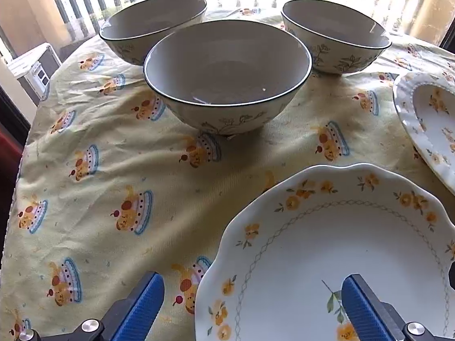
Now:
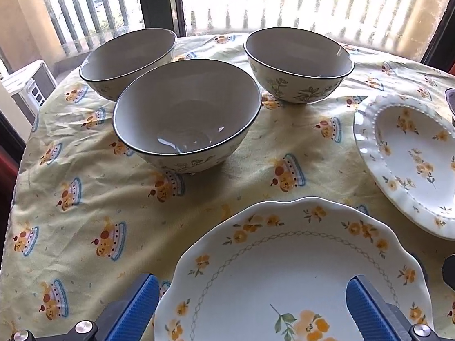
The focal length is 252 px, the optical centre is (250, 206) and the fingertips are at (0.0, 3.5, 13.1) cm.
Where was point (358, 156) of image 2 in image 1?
[399, 128]
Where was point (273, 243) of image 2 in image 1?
[326, 212]
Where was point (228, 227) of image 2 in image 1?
[280, 191]
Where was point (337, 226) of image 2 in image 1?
[389, 196]
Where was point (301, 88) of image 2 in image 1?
[343, 56]
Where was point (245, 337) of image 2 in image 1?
[296, 319]
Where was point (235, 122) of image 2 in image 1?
[280, 83]
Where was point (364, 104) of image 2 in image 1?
[399, 79]
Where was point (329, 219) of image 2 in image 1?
[381, 189]
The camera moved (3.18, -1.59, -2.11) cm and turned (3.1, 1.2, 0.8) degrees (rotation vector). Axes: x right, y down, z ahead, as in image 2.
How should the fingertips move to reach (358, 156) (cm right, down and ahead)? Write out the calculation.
Same point in image 1: (399, 128)
Lens distortion: too large to triangulate
Depth ~ 26.1 cm
Right of the camera ~ 12.2 cm
Down from the camera ~ -5.7 cm
Offset = (right, down, depth) - fingertips = (12.2, -5.7, 26.1) - (0.0, 3.5, 13.1) = (12.2, -9.2, 13.0) cm
Between the fingers? no
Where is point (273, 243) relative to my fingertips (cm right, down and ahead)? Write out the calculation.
Same point in image 1: (326, 212)
Lens distortion: small
Corrected for the turn = (326, 212) rotated by (-3.1, -1.2, -0.8) degrees = (321, 225)
Disparity in x = 321 - 273 = 48 px
Pixels from centre = 321 - 250 = 71 px
Depth = (focal length * move right - pixels from centre * move ahead) / disparity = (252 * 3.18 - 71 * (-2.11)) / 48 = (801.36 - (-149.81)) / 48 = 951.17 / 48 = 19.8 cm
Right of the camera = (x - centre x) * depth / focal length = (273 - 250) * 19.8 / 252 = 1.8 cm
Down from the camera = (y - centre y) * depth / focal length = (243 - 206) * 19.8 / 252 = 2.9 cm
Offset = (right, down, depth) - fingertips = (1.8, 2.9, 19.8) - (0.0, 3.5, 13.1) = (1.8, -0.6, 6.7) cm
Between the fingers? no
